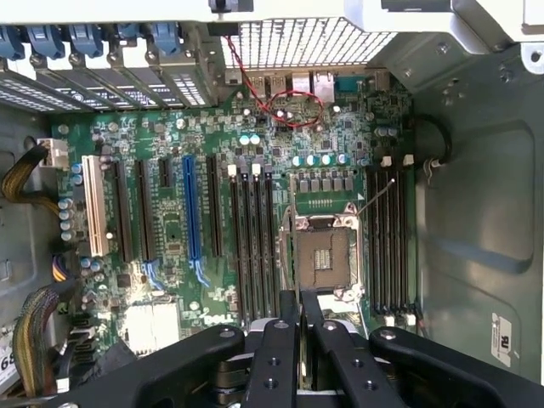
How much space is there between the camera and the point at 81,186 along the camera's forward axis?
0.954 ft

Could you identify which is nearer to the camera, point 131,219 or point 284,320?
point 284,320

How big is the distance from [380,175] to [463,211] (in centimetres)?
8.1

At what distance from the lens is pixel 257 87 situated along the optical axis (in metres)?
0.283

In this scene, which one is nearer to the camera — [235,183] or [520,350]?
[520,350]

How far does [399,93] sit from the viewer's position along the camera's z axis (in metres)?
0.308

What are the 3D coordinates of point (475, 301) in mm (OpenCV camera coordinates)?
(147, 67, 238)

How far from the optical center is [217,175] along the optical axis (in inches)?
11.82

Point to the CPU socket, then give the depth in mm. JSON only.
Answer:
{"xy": [323, 256], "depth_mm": 312}

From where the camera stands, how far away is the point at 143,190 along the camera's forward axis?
290 mm

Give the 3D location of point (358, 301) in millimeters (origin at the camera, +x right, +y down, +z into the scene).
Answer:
(82, 88, 316)

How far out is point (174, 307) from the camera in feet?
1.001

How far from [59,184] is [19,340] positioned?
0.133 meters

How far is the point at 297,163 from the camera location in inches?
11.71

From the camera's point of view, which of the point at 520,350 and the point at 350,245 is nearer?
the point at 520,350

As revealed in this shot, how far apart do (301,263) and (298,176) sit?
0.081m

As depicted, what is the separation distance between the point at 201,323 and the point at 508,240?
252mm

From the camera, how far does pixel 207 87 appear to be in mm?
245
